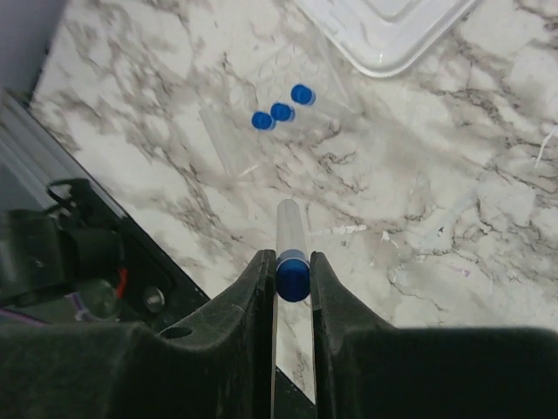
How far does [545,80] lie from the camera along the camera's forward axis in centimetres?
25.6

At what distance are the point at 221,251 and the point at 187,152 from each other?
0.370 feet

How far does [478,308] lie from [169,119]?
1.170 feet

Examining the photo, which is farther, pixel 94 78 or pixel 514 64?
pixel 94 78

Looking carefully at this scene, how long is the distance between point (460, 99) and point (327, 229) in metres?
0.154

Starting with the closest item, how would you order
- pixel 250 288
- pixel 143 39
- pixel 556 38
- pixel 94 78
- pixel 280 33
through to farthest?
pixel 250 288 → pixel 556 38 → pixel 280 33 → pixel 143 39 → pixel 94 78

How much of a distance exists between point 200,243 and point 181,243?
0.026 m

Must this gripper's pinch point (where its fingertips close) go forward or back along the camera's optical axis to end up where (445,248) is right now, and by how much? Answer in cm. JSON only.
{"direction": "forward", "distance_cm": 14.8}

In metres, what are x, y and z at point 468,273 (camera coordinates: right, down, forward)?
(0.151, 0.051, 0.290)

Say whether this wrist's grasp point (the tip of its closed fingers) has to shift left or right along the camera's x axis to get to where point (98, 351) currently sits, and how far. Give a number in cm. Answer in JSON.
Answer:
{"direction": "left", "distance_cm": 2.2}

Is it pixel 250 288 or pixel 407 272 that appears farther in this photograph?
pixel 407 272

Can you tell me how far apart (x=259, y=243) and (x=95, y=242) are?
18.7 centimetres

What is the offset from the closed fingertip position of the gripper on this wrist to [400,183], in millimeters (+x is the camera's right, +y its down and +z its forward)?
(96, -41, 161)

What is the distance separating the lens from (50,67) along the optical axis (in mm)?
516

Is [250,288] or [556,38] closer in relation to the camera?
[250,288]

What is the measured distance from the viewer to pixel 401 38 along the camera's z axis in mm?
290

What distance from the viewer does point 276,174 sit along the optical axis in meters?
0.366

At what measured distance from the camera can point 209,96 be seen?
1.302ft

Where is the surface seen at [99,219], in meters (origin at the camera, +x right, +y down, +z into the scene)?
(-0.218, 0.012, 0.480)

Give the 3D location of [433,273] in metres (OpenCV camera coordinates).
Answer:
(0.128, 0.053, 0.302)

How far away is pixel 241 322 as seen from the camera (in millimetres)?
80

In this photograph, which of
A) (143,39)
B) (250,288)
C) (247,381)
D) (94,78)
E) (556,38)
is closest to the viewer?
(247,381)

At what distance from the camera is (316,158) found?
13.57 inches

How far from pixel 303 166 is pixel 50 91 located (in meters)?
0.383

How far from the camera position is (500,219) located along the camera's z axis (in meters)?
0.276

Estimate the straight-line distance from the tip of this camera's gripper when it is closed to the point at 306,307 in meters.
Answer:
0.226

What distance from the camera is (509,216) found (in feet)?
0.895
